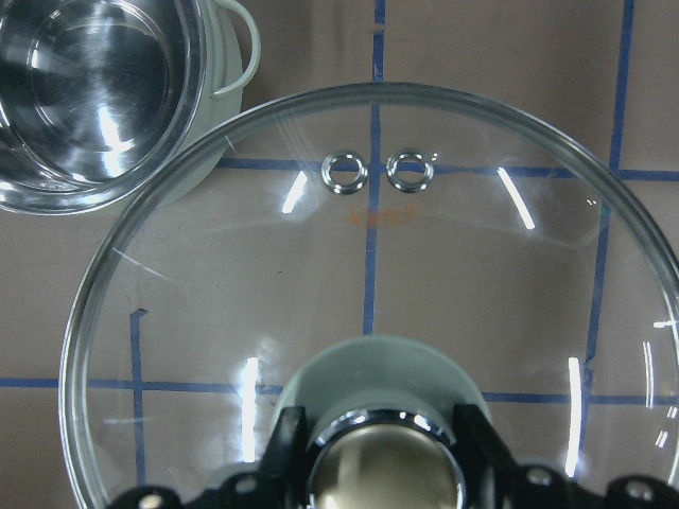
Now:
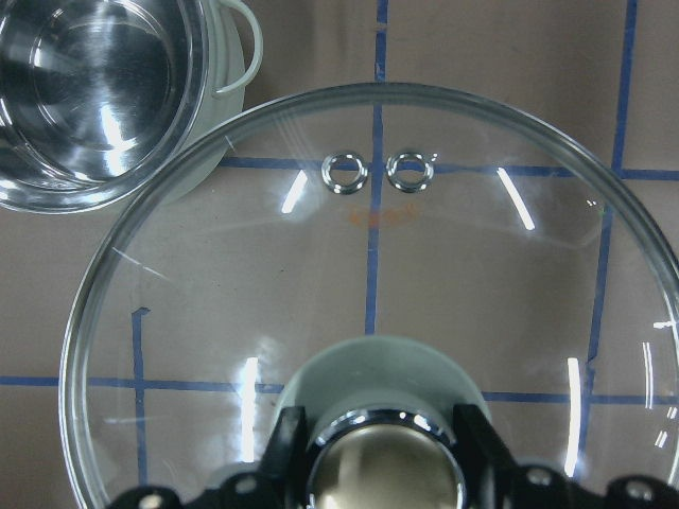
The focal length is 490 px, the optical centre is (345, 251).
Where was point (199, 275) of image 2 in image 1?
[198, 276]
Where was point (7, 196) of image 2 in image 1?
[5, 198]
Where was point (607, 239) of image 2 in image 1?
[605, 239]
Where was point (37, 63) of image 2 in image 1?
[35, 64]
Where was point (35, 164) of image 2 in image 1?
[33, 166]
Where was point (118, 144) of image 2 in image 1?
[116, 145]
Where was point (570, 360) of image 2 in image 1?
[570, 359]
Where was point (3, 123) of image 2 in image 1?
[1, 125]
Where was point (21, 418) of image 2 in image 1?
[20, 419]
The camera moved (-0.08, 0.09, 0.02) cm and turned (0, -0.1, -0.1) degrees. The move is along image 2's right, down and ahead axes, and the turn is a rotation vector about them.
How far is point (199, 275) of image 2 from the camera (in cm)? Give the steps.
In image 1: (198, 276)
Lens distortion: small
Without the rotation = (198, 276) rotated by (0, 0.1, 0.1) degrees = (199, 276)
Parallax in y = 276 − 275 = 1 px, too small to triangulate
Depth ≈ 50.7 cm
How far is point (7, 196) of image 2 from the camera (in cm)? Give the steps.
In image 1: (5, 198)
Lens distortion: small
Without the rotation = (5, 198) rotated by (0, 0.1, 0.1) degrees = (6, 197)
Parallax in x = 6 − 7 = -1 px, too small to triangulate
Depth ≈ 36.9 cm
